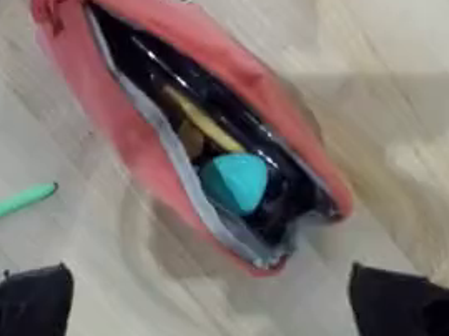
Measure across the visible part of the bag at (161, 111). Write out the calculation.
Physical size ≈ 8.9 cm
Edges: (117, 149), (241, 43)
Size in the image = √((241 - 117)² + (149 - 43)²) = 163 px
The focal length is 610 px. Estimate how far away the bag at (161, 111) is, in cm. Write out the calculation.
Distance = focal length · physical size / size in the image = 610 · 8.9 / 163 = 33.3 cm
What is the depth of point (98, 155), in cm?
41.6
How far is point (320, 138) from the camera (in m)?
0.40
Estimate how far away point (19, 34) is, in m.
0.40
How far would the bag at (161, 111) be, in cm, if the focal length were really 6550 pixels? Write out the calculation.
Distance = focal length · physical size / size in the image = 6550 · 8.9 / 163 = 357.6 cm
